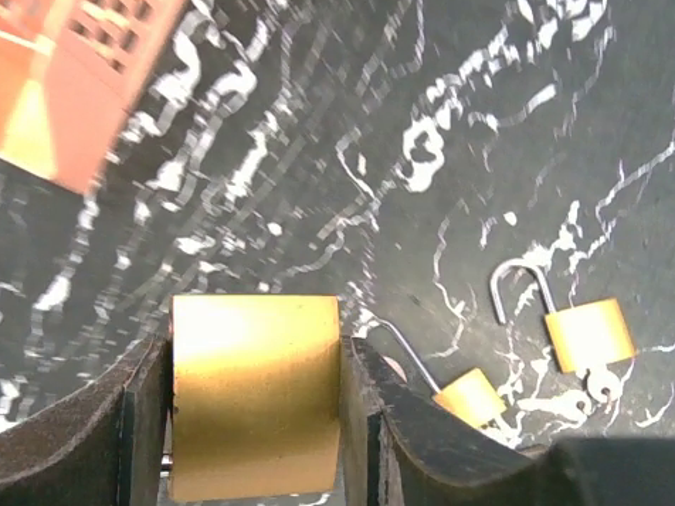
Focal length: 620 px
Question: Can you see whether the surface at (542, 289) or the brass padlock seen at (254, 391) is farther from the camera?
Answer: the surface at (542, 289)

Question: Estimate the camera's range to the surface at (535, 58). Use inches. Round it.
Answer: 15 inches

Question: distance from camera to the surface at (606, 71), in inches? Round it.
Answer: 14 inches

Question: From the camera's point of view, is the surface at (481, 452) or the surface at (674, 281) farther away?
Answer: the surface at (674, 281)

